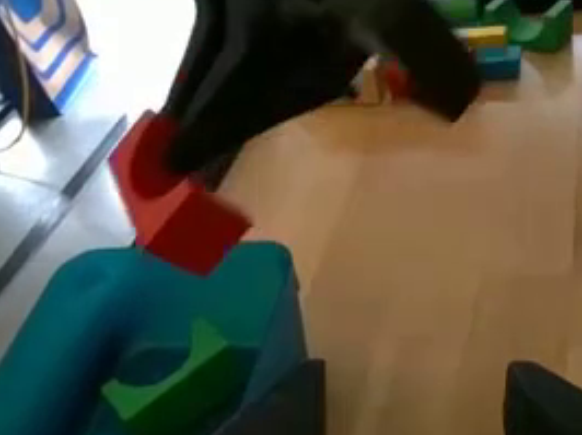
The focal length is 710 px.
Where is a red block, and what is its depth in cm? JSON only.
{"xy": [189, 228], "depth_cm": 27.6}
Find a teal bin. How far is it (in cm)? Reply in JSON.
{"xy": [121, 302], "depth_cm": 37.3}
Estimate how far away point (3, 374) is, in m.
0.315
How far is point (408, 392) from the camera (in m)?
0.335
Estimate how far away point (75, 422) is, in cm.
35.1
